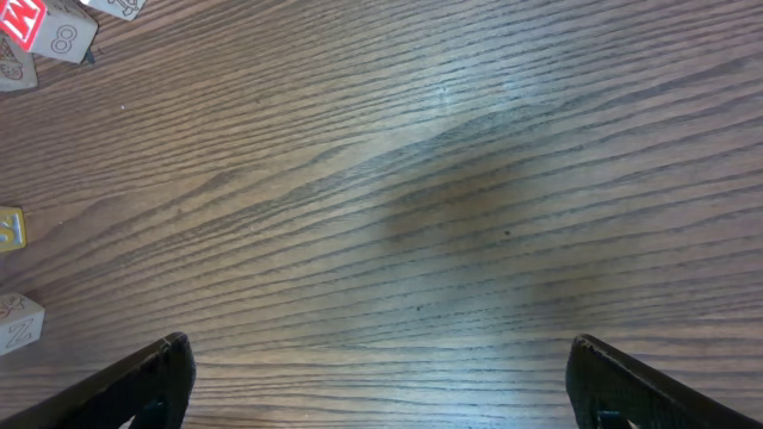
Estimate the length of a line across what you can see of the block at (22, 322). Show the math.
Actual size ≈ 3.7 cm
Edge pixels: (22, 296), (22, 346)
Size in pixels = 346 - 296 = 50 px
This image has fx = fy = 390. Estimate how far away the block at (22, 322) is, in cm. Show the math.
Depth = focal length × actual size / size in pixels = 390 × 3.7 / 50 = 28.9 cm
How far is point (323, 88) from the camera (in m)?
0.21
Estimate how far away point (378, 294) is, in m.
0.23
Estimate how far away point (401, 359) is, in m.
0.23
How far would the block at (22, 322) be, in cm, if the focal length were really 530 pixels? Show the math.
Depth = focal length × actual size / size in pixels = 530 × 3.7 / 50 = 39.2 cm
